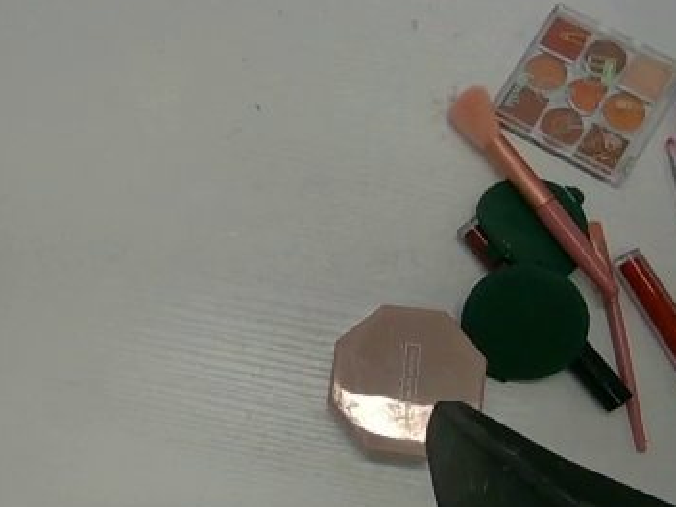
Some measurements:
What's the actual width across the dark green disc near (525, 312)?
1: 0.048 meters 2: 0.026 meters

1

How far from the camera would you say the pink-bristled brush near (469, 114) is?
1: 0.207 meters 2: 0.351 meters

2

Depth estimate for the dark green disc near (525, 312), please.
1: 0.166 meters 2: 0.044 meters 3: 0.086 meters 4: 0.322 meters

4

